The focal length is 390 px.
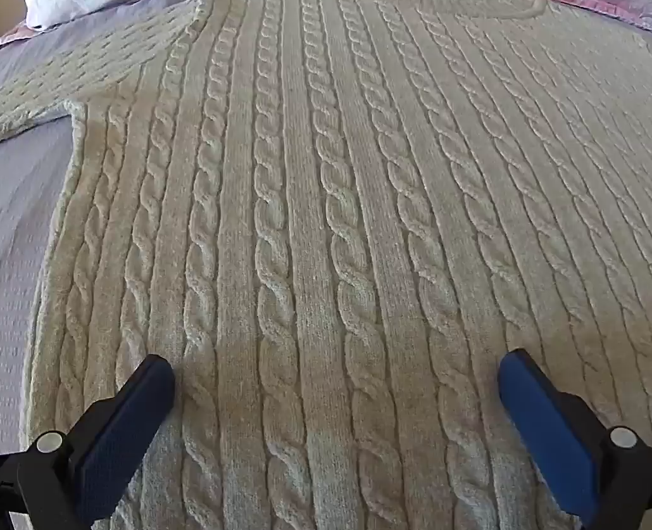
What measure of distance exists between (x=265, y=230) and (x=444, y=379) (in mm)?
76

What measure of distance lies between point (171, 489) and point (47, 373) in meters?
0.056

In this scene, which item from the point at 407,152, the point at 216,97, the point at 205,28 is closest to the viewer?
the point at 407,152

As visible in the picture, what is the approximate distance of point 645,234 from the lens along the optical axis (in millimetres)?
130

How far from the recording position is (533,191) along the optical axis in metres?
0.142

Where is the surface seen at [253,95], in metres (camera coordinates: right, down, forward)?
(-0.036, -0.084, 0.180)

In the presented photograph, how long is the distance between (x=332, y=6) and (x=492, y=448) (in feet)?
0.936

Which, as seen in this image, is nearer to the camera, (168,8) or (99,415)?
(99,415)

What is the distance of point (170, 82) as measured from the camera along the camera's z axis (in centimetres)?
19.0

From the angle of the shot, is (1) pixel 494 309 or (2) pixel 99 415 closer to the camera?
(2) pixel 99 415

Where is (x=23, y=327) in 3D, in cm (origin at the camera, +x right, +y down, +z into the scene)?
(-11.8, 2.6, 11.8)

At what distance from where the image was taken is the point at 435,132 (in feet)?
0.533

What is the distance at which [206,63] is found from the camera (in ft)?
0.656

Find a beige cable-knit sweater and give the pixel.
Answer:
(338, 215)

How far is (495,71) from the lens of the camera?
0.194 metres

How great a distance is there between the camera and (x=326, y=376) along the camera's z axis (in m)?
0.107

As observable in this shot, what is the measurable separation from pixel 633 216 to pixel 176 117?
220 mm

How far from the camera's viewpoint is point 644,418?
0.299ft
